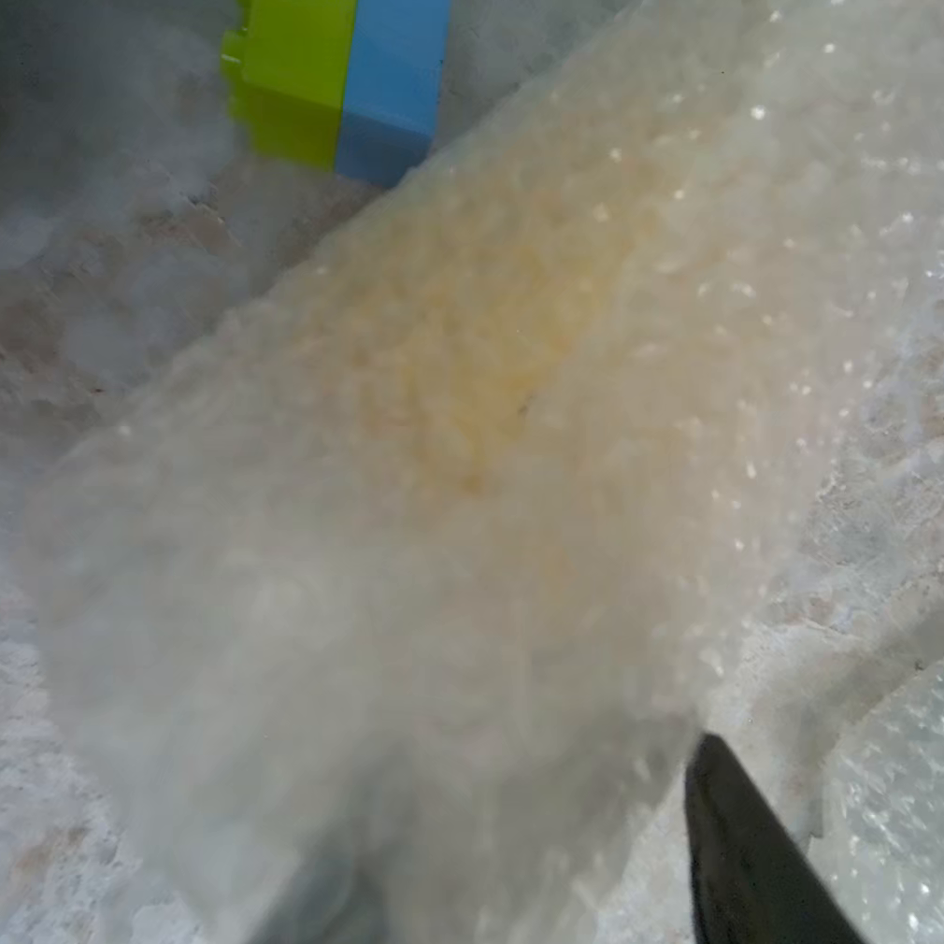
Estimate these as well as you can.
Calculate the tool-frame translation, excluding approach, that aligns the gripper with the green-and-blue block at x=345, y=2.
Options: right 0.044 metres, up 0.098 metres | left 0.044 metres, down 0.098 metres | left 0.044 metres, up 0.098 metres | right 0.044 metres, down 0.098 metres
left 0.044 metres, up 0.098 metres
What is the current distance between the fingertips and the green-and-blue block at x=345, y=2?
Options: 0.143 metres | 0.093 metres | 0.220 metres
0.143 metres
